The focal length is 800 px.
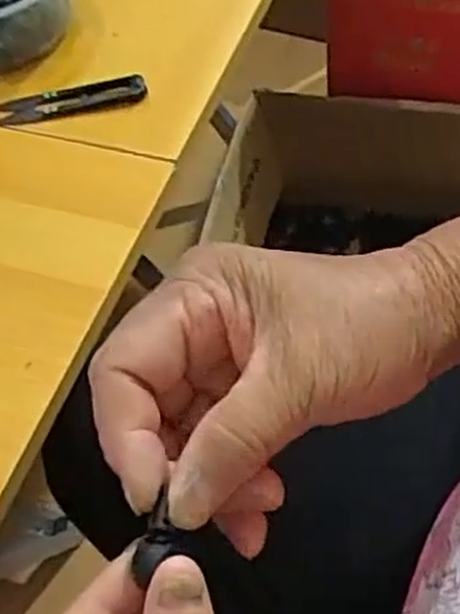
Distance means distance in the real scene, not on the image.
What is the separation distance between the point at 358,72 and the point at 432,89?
3.45 inches

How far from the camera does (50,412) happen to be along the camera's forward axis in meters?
0.420

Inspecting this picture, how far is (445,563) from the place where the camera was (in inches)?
12.19

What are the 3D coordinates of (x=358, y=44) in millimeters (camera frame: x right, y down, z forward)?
(143, -290, 893)

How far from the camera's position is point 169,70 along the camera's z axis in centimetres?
95.4

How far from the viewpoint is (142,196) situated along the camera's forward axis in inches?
19.61

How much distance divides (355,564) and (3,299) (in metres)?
0.248

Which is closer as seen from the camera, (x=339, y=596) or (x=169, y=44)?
(x=339, y=596)

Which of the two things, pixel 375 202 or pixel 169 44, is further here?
pixel 375 202

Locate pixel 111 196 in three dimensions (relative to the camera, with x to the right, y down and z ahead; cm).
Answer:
(-7.1, -6.7, 50.1)

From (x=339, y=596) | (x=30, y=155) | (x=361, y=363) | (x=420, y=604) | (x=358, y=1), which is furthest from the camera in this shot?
(x=358, y=1)

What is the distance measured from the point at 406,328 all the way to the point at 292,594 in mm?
242

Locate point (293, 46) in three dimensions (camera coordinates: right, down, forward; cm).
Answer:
(10.5, -42.0, 131.6)

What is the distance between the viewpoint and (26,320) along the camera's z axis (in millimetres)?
451

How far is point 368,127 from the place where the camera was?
3.167 feet

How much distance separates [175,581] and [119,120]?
0.363m

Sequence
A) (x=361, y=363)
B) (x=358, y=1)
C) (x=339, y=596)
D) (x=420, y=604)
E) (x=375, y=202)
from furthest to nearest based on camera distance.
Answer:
(x=375, y=202), (x=358, y=1), (x=339, y=596), (x=420, y=604), (x=361, y=363)

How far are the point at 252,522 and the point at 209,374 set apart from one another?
51mm

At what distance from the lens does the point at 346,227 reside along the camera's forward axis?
1.108m

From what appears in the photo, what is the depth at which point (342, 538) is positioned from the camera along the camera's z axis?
17.90 inches

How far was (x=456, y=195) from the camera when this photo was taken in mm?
1039

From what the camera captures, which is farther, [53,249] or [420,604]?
[53,249]

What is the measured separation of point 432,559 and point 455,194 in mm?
781
